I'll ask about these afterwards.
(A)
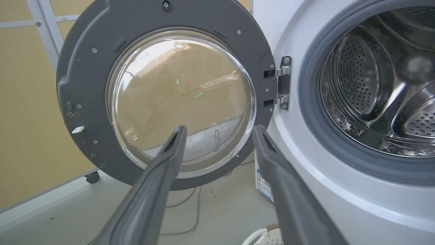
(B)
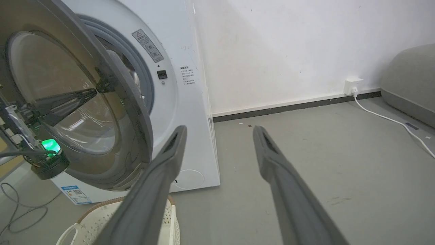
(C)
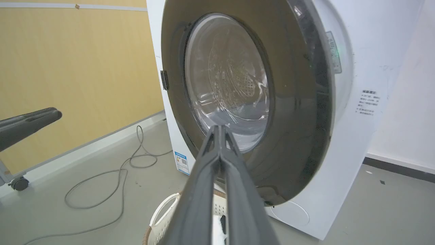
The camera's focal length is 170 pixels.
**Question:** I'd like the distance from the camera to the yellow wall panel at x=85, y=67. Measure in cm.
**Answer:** The z-distance from the camera to the yellow wall panel at x=85, y=67 is 85.1 centimetres.

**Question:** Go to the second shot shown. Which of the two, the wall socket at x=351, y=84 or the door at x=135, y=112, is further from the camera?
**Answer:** Of the wall socket at x=351, y=84 and the door at x=135, y=112, the one with the larger depth is the wall socket.

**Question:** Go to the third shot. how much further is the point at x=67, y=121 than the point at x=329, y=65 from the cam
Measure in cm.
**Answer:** The depth offset of the point at x=67, y=121 relative to the point at x=329, y=65 is 68.3 centimetres.

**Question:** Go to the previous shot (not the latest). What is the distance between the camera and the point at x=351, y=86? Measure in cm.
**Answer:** The camera sees the point at x=351, y=86 at a depth of 101.7 centimetres.

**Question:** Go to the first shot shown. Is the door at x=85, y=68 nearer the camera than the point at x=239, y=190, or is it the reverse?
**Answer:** Of the point at x=239, y=190 and the door at x=85, y=68, the one nearer the lens is the door at x=85, y=68.

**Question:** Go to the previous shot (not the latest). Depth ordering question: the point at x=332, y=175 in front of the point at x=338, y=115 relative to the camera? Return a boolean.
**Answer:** true

